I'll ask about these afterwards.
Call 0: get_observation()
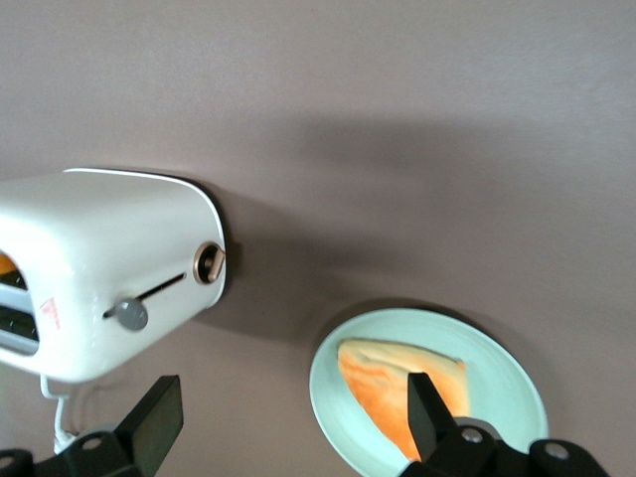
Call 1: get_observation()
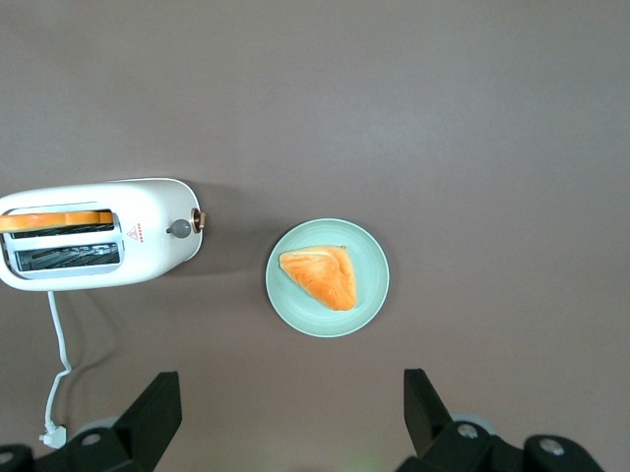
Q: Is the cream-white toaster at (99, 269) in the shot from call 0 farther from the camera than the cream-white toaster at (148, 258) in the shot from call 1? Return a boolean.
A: False
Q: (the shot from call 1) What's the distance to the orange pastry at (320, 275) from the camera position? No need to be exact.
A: 0.59 m
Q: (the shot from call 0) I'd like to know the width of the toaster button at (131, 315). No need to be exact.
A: 0.02 m
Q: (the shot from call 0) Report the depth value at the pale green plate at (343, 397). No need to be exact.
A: 0.38 m
